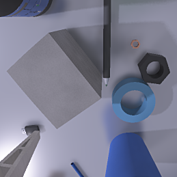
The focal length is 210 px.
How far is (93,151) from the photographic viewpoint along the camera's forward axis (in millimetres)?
284

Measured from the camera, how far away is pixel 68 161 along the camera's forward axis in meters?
0.294

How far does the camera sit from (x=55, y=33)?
0.178 m

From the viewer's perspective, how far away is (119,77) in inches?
9.71

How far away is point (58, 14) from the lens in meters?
0.227

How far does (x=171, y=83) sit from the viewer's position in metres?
0.243

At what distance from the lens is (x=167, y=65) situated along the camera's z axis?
22.0 cm

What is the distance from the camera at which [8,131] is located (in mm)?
285

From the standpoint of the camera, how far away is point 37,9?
19.3 cm
